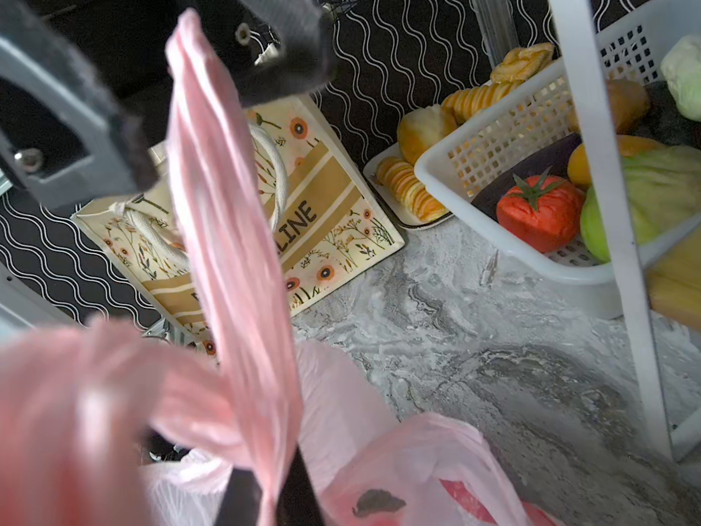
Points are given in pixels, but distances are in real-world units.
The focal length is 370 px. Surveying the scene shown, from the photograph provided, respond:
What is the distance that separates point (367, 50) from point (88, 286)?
26.33 inches

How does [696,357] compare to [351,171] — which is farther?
[351,171]

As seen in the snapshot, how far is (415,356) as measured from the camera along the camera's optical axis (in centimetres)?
44.2

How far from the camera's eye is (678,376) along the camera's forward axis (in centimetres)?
34.6

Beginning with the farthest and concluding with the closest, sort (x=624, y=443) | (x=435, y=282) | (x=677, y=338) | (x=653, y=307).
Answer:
(x=435, y=282)
(x=677, y=338)
(x=624, y=443)
(x=653, y=307)

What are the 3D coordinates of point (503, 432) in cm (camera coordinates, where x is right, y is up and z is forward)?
(12.3, -13.2, 36.2)

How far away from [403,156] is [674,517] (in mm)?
509

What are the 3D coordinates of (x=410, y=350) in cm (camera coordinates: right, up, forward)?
(6.1, -9.0, 45.0)

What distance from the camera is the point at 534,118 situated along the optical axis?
0.504 meters

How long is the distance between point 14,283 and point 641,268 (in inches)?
19.88

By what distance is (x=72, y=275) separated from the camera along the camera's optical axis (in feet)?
2.000

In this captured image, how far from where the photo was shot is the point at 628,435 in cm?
33.3

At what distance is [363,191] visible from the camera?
1.746 feet

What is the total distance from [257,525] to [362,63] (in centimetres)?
70.2

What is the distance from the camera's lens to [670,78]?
44.5cm

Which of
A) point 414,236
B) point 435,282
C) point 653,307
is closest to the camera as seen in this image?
point 653,307

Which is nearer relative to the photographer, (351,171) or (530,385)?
(530,385)

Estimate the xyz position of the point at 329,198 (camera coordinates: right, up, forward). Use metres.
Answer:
(-0.034, 0.084, 0.511)

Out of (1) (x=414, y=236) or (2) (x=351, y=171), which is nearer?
(2) (x=351, y=171)

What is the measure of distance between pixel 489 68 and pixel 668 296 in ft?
2.200

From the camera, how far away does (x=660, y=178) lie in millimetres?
336

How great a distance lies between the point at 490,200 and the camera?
0.485 m

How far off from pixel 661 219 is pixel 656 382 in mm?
131
